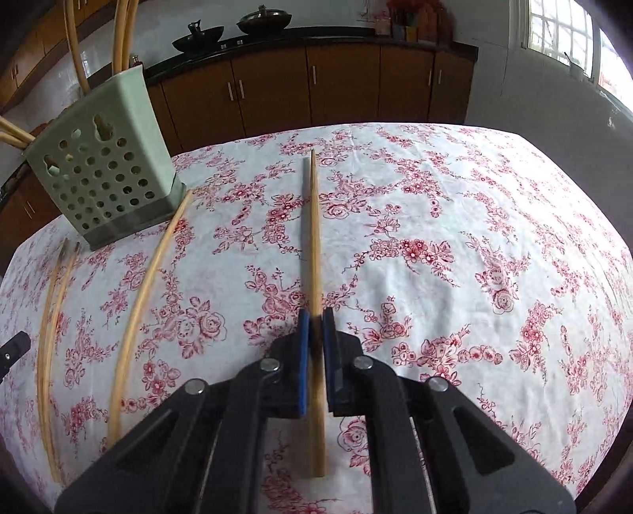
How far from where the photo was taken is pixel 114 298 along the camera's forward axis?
14.2 centimetres

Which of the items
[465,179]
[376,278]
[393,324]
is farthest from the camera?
[465,179]

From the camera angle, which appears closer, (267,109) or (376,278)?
(376,278)

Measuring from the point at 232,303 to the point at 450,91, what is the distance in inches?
70.82

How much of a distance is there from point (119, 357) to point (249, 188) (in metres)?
0.179

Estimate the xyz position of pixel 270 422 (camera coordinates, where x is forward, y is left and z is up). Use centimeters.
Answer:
(9.7, 2.2, -8.0)

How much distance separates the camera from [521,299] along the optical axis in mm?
124

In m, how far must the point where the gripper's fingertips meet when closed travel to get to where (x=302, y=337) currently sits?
0.032

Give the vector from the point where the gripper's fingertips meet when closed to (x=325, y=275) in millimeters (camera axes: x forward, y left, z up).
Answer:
(20, -5, 26)

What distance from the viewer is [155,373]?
110 mm

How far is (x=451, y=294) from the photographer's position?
0.134 meters

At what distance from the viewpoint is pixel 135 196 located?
0.167m

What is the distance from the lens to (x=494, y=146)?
28.2 centimetres

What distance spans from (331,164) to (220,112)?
1170 millimetres

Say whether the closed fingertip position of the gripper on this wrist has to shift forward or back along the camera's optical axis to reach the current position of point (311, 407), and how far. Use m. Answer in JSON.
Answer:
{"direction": "back", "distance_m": 0.028}

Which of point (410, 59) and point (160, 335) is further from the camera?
point (410, 59)

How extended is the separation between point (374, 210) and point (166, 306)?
0.556ft

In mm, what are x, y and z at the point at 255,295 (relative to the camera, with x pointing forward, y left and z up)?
(143, 36, -23)

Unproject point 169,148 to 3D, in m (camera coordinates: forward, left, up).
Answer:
(1.092, 0.822, 0.621)

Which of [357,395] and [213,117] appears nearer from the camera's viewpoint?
[357,395]

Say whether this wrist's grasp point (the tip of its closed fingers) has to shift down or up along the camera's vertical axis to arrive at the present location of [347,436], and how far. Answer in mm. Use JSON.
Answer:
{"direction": "down", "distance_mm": 48}

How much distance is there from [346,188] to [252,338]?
0.476 feet

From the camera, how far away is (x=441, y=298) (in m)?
0.133

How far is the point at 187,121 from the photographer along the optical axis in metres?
1.018

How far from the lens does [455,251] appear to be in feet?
0.508

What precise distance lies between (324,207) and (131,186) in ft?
0.558

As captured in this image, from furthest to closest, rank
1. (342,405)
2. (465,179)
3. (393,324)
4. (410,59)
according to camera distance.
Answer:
(410,59) → (465,179) → (393,324) → (342,405)
